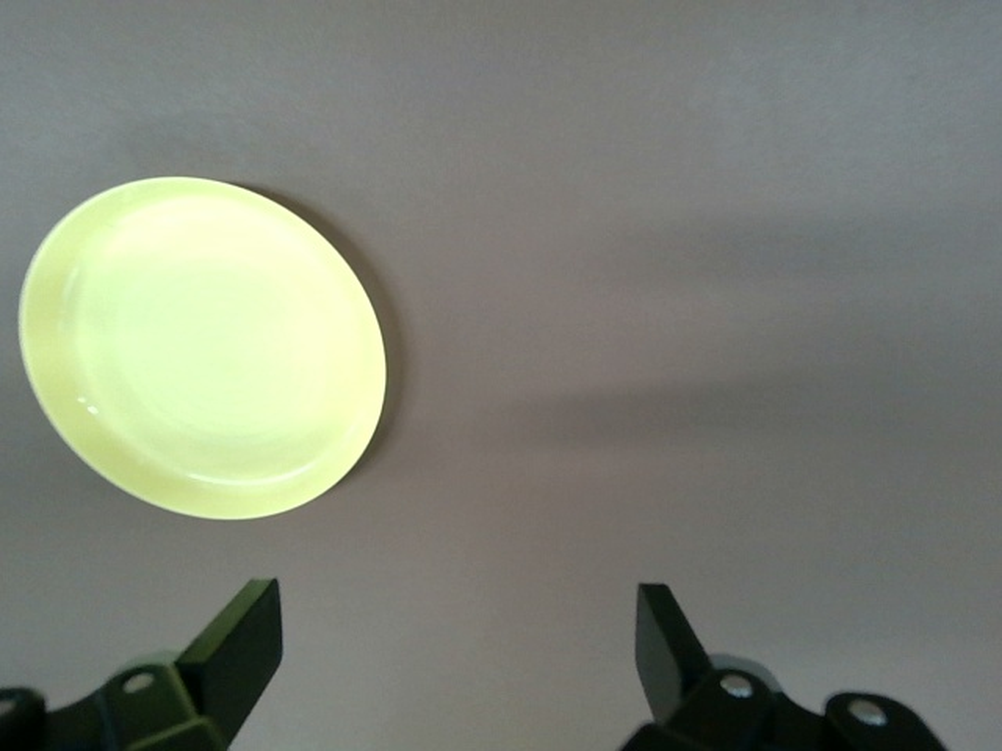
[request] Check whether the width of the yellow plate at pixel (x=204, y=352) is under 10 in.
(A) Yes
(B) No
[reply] (A)
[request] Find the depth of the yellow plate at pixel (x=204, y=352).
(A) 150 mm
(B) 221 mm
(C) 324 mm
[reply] (C)
